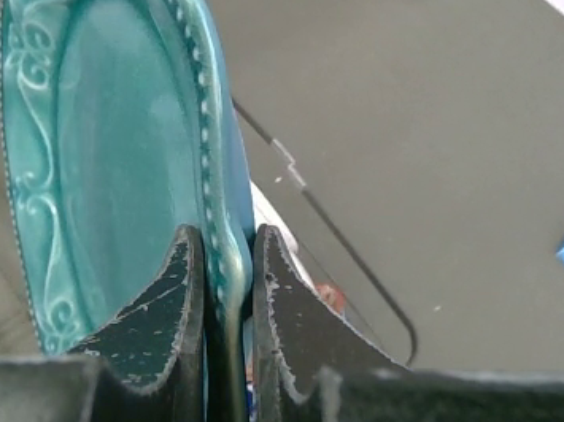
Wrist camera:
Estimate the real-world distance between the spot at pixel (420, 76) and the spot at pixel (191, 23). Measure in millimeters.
Just about 533 mm.
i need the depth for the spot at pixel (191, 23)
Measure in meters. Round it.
The spot at pixel (191, 23) sits about 0.12 m away.
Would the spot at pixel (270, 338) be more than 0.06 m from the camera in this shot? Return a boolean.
true
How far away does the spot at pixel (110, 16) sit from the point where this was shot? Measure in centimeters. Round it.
Around 18 cm.
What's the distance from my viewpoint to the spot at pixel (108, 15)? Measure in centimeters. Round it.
I'd estimate 19 cm.
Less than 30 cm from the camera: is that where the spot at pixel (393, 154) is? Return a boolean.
false
